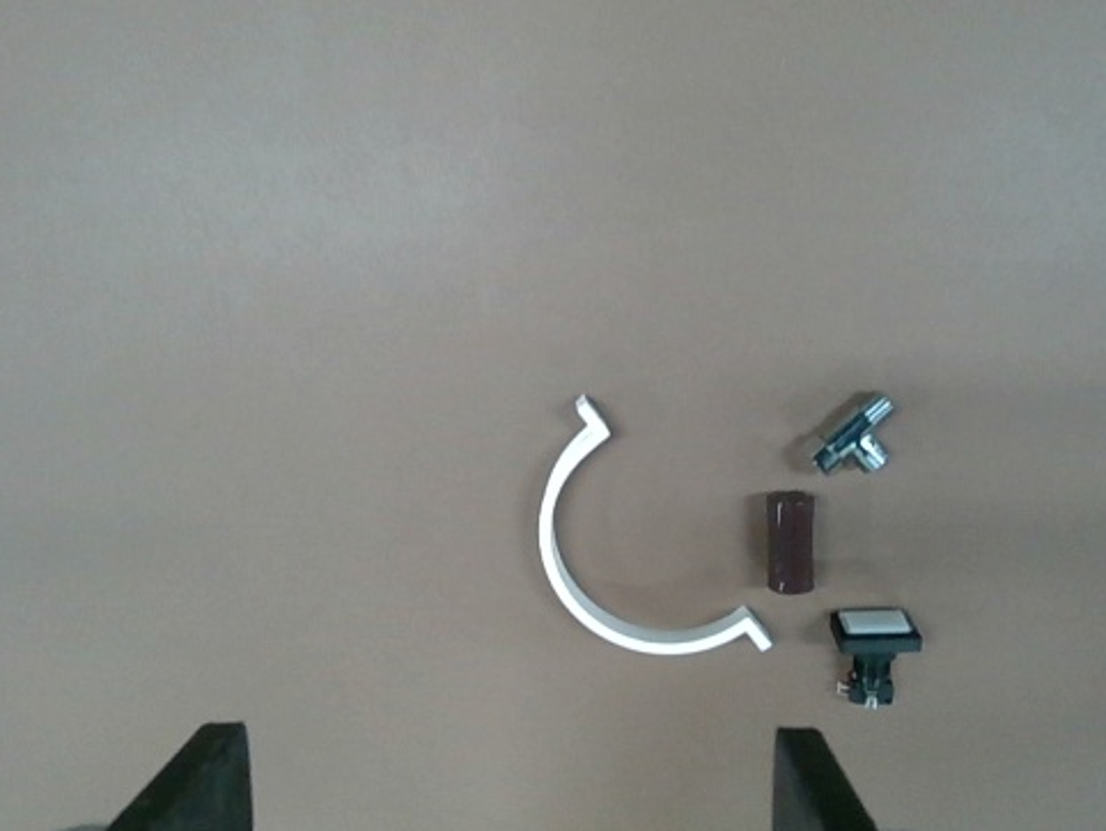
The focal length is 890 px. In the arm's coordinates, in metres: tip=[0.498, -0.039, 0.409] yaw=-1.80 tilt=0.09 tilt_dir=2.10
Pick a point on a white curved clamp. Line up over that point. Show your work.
White curved clamp: pixel (740, 625)
Spot straight below the gripper: (592, 445)
Error right in the image ≈ 0.093 m
Error up in the image ≈ -0.118 m
Image right, in the arm's axes = (cos(yaw), sin(yaw)) = (cos(-1.80), sin(-1.80)) = (-0.227, -0.974)
Image up, in the arm's axes = (-sin(yaw), cos(yaw)) = (0.974, -0.227)
Move = error right × image right + error up × image up = 0.093 × (-0.227, -0.974) + (-0.118) × (0.974, -0.227) = (-0.136, -0.064) m
Target = tip + move = (0.498, -0.039) + (-0.136, -0.064) = (0.362, -0.103) m
Distance to move = √((-0.136)² + (-0.064)²) = 0.150 m
Lined up before the move (within 0.02 m)? 0.150 ≥ 0.02, so no
